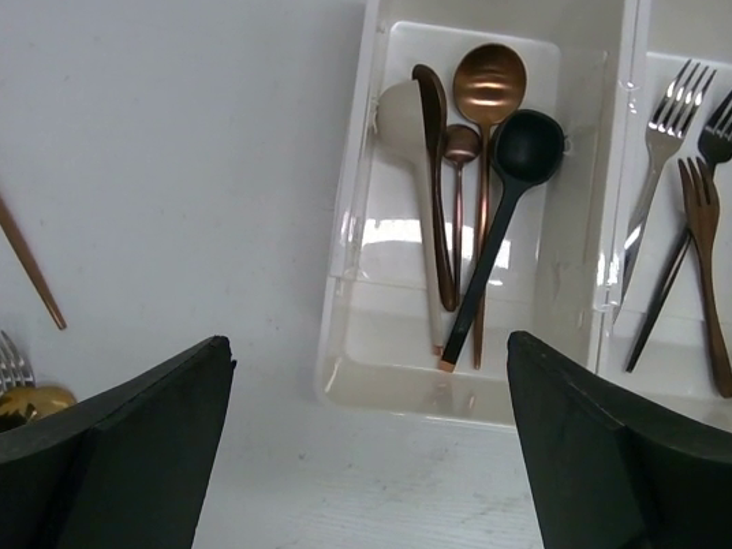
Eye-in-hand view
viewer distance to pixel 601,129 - 0.290 m
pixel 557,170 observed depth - 0.349 m
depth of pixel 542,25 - 0.353 m
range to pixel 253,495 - 0.361 m
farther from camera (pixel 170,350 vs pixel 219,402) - pixel 170,350
